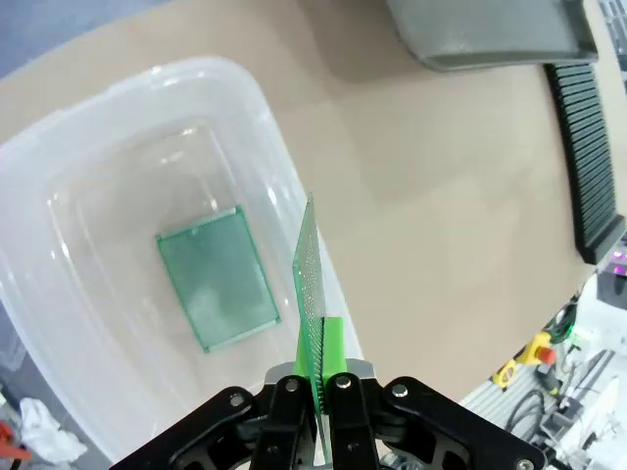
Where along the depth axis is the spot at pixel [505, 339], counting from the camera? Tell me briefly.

From the viewpoint of this photo, the spot at pixel [505, 339] is 0.484 m away.

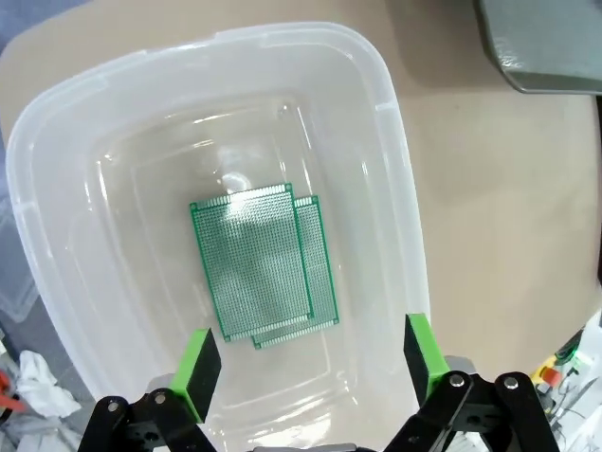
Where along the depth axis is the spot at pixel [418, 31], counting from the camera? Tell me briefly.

From the viewpoint of this photo, the spot at pixel [418, 31] is 0.279 m away.

